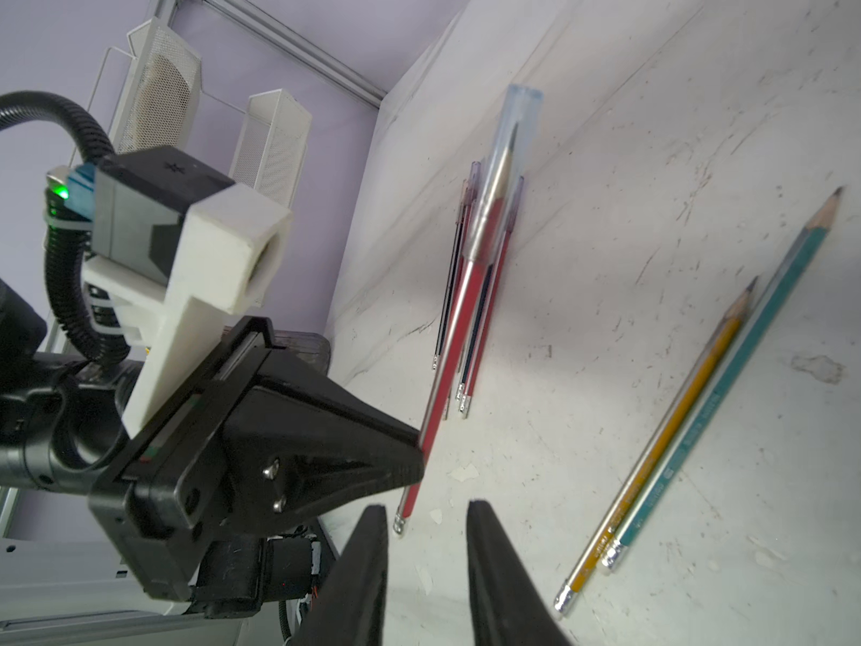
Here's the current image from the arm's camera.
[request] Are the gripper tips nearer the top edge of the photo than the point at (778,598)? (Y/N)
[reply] Y.
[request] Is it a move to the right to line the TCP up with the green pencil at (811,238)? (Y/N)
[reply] Y.
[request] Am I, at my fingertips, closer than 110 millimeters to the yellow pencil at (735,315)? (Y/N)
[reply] N.
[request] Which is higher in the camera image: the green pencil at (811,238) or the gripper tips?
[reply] The green pencil at (811,238).
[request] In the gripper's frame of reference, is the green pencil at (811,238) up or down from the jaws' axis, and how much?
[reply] 48 millimeters up.
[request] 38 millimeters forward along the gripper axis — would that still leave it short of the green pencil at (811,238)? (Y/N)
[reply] Y.
